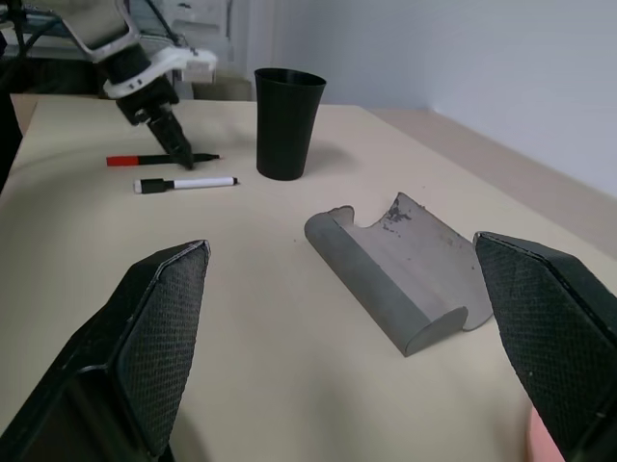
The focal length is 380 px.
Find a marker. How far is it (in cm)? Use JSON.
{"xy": [155, 185], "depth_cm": 39.7}
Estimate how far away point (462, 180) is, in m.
0.564
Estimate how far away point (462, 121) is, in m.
0.786
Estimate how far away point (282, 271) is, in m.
0.329
